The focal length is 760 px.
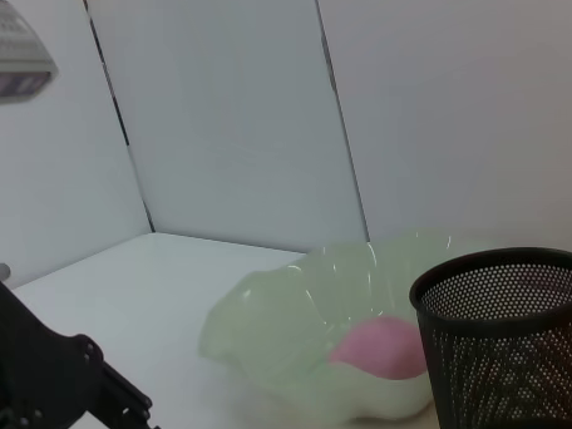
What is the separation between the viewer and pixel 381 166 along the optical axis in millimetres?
681

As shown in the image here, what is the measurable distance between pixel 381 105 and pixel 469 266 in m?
0.278

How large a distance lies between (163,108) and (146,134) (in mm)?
63

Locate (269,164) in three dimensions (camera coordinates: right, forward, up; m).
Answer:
(-0.018, 0.794, 0.052)

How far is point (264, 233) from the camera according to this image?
84.6 centimetres

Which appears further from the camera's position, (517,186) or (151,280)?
(151,280)

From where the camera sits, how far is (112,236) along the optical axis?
0.996 meters

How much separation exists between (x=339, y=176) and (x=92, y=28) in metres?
0.415

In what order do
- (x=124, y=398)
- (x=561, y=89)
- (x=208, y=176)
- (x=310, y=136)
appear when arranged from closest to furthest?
(x=124, y=398) < (x=561, y=89) < (x=310, y=136) < (x=208, y=176)

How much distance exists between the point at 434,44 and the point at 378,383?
0.963 ft

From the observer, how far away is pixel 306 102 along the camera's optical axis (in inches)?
28.32

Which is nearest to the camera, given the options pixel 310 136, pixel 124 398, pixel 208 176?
pixel 124 398

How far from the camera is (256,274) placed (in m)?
0.581

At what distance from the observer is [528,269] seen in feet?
1.298

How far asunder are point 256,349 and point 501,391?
8.77 inches

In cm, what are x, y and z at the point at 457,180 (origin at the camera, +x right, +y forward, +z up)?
(14.0, 62.8, 2.8)

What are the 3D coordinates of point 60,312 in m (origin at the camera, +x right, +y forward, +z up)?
(-0.236, 0.795, -0.103)

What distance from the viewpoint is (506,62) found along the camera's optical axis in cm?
55.7

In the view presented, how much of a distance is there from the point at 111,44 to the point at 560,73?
22.76 inches

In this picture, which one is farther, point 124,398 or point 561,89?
point 561,89

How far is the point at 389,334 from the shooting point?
0.472 m

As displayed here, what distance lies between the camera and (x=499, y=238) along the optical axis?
619 mm

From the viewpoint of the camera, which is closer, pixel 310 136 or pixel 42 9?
pixel 310 136
